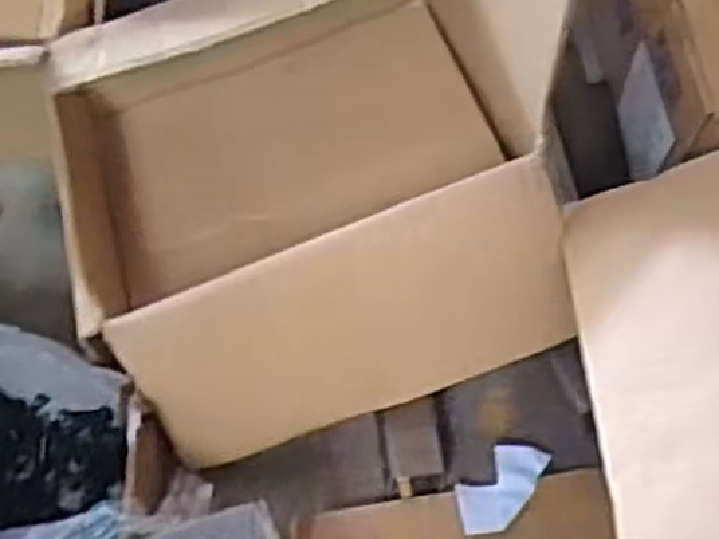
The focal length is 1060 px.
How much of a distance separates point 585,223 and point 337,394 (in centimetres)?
21.0

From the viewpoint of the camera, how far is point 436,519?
74.6 cm

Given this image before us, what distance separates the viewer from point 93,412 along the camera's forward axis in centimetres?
79.7

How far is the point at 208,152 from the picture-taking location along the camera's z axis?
2.947 feet

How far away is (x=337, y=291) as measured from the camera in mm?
736

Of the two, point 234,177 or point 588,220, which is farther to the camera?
point 234,177

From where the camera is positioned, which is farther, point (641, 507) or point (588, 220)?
point (588, 220)

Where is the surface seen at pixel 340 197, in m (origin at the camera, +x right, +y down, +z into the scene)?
(-0.016, -0.059, 0.871)

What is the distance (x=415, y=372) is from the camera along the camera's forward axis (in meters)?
0.750

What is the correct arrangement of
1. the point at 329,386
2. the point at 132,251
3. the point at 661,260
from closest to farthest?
the point at 661,260 < the point at 329,386 < the point at 132,251

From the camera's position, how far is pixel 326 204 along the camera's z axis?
870mm

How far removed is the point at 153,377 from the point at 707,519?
36.1cm

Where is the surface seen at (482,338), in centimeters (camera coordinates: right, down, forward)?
(8.6, 4.8, 73.9)

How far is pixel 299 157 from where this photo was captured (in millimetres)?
889

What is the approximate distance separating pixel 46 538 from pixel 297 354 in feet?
0.673

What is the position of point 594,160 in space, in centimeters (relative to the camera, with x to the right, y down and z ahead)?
(20.8, -9.6, 92.5)

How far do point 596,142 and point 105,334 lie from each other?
46.7 cm

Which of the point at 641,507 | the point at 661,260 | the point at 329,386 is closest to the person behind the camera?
the point at 641,507

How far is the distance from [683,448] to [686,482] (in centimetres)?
2.1

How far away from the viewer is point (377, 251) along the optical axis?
726 mm

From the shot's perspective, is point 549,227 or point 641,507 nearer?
point 641,507

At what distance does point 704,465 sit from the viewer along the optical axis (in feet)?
1.896

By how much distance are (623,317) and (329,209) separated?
0.292 meters
